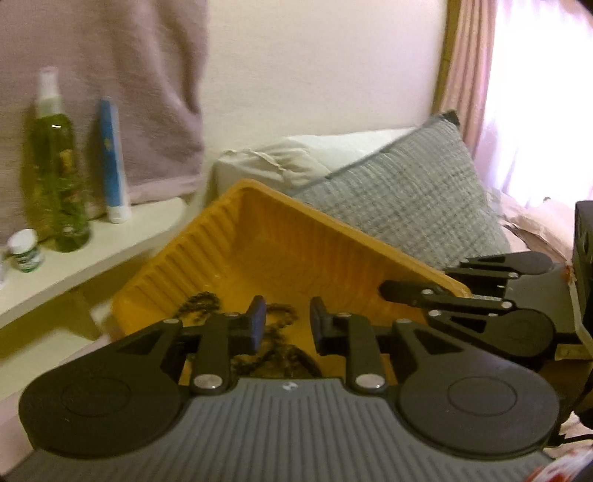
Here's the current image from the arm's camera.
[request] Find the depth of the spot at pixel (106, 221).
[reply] Around 261 mm
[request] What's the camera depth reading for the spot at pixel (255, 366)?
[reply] Around 220 mm
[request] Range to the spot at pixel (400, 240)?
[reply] Around 334 mm
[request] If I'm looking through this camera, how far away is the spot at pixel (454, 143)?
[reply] Around 373 mm
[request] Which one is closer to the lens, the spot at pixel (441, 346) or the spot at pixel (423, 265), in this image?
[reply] The spot at pixel (441, 346)
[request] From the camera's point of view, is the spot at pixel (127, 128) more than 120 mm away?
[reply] Yes
